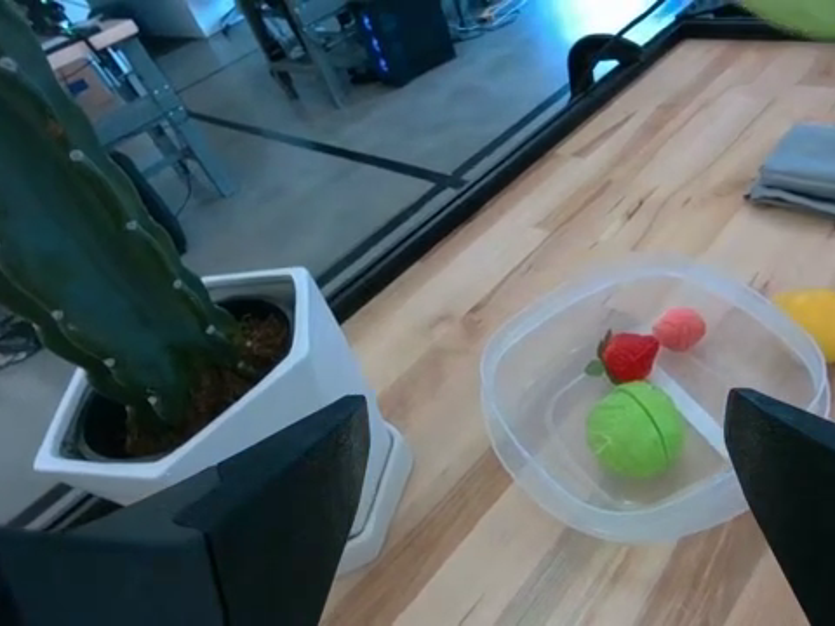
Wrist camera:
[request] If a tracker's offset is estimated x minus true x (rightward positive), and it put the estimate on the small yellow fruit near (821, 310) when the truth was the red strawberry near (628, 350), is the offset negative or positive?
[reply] positive
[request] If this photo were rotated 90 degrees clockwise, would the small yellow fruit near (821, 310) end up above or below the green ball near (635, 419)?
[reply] below
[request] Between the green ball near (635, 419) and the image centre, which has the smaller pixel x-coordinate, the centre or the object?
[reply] the centre
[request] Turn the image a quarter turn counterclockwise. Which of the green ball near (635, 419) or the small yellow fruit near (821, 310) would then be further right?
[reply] the green ball
